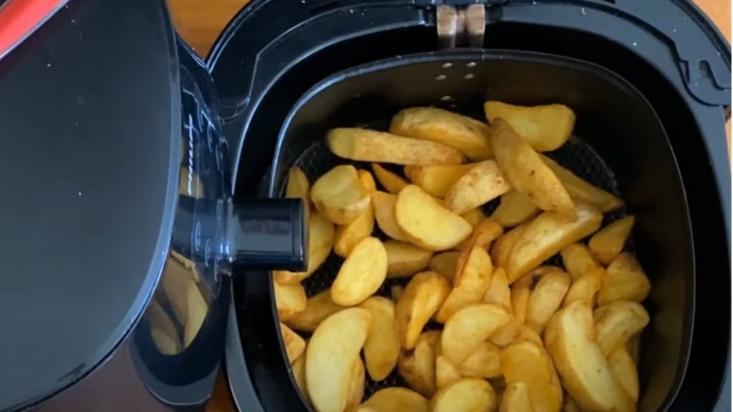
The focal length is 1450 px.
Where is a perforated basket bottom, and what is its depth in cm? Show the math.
Position in the image: (330, 160)
Edges: (303, 281), (605, 167)
Apparent span = √((605 − 303)² + (281 − 167)²) = 323 px
Real span ≈ 18.3 cm
Depth = focal length × real span / apparent span = 1450 × 18.3 / 323 = 82.2 cm
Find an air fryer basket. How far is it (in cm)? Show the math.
Position in the image: (593, 156)
Edges: (338, 74), (693, 253)
Apparent span = √((693 − 338)² + (253 − 74)²) = 398 px
Real span ≈ 21.5 cm
Depth = focal length × real span / apparent span = 1450 × 21.5 / 398 = 78.3 cm
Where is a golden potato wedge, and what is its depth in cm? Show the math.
Position in the image: (388, 148)
Edges: (326, 139), (462, 158)
Apparent span = √((462 − 326)² + (158 − 139)²) = 137 px
Real span ≈ 7.4 cm
Depth = focal length × real span / apparent span = 1450 × 7.4 / 137 = 78.3 cm
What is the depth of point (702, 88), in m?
0.745
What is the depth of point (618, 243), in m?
0.781
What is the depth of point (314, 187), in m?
0.788
